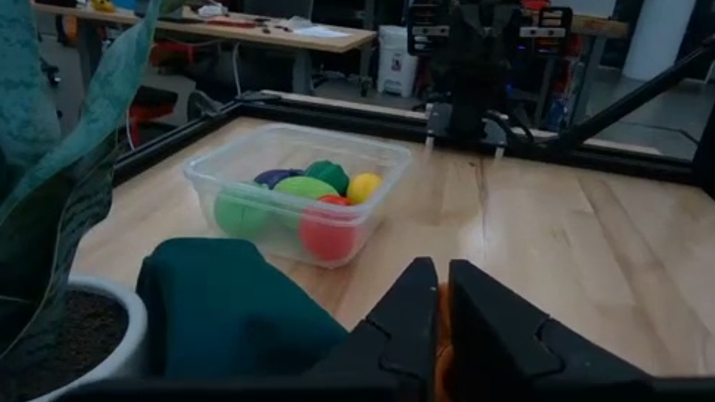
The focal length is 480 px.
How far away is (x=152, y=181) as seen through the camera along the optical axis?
0.541m

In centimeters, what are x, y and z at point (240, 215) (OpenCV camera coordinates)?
(-9.8, 1.3, 41.2)

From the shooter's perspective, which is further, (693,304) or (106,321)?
(693,304)

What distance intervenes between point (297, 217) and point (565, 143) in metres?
0.494

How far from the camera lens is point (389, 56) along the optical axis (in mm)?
4385

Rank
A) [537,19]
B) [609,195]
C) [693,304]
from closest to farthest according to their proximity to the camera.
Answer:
[693,304], [537,19], [609,195]

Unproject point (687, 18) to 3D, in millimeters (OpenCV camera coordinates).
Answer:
(3162, -1751, 4267)

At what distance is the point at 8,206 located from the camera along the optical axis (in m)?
0.166

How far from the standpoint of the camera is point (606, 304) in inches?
15.27

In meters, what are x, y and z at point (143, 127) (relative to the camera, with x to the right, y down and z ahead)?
(-1.230, -0.425, 2.861)

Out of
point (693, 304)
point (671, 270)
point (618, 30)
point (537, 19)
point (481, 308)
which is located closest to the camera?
point (481, 308)

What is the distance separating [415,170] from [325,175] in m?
0.185

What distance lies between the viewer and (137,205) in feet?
1.603

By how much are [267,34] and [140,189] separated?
1.897 metres

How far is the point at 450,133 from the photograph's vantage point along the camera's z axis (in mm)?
725

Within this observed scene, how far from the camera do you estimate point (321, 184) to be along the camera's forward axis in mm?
445

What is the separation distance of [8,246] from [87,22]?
2.975 m

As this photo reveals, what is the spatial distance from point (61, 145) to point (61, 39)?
417.8 centimetres

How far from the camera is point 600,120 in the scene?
26.60 inches

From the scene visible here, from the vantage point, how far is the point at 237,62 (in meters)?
2.743

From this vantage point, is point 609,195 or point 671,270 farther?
point 609,195

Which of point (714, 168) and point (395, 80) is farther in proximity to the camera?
point (395, 80)

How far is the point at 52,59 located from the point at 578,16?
3.594 metres
